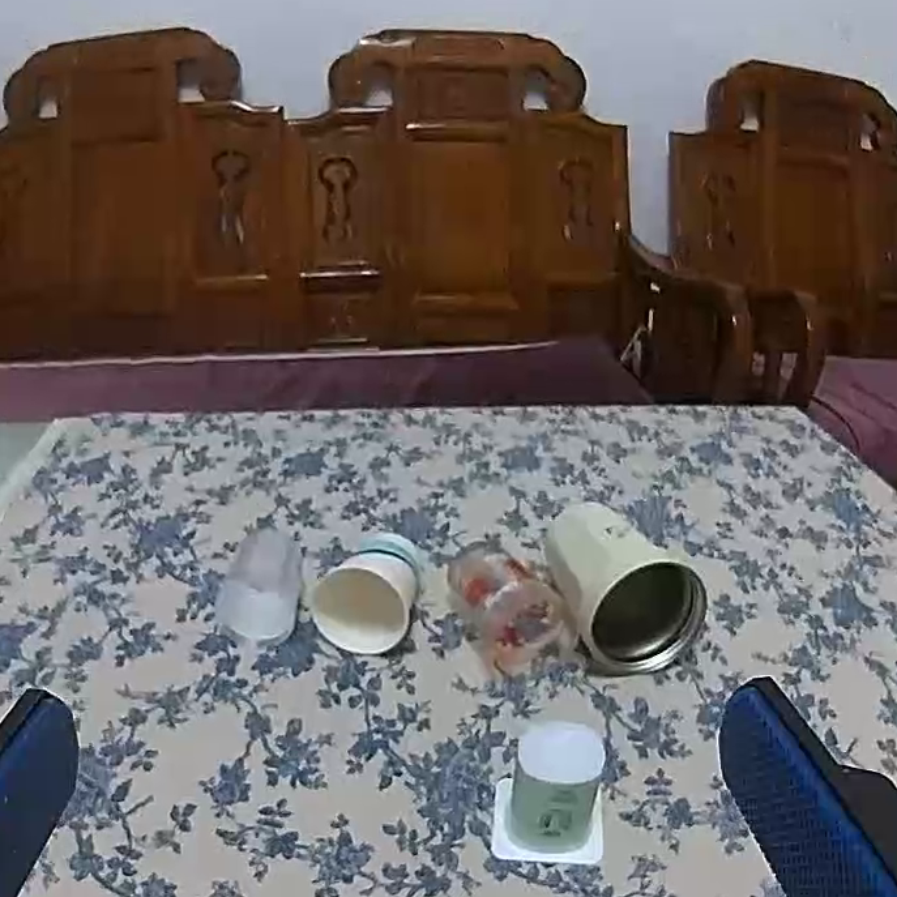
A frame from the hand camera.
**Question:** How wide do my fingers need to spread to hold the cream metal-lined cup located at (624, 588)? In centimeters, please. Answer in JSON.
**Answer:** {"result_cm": 7.9}

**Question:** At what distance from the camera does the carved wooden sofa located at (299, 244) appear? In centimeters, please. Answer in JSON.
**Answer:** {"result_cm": 157.3}

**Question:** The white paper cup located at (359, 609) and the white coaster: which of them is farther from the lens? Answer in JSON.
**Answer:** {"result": "white paper cup"}

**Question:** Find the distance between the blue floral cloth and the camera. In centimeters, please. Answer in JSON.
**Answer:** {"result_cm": 42.0}

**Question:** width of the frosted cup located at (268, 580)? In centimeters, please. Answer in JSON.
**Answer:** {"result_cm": 5.8}

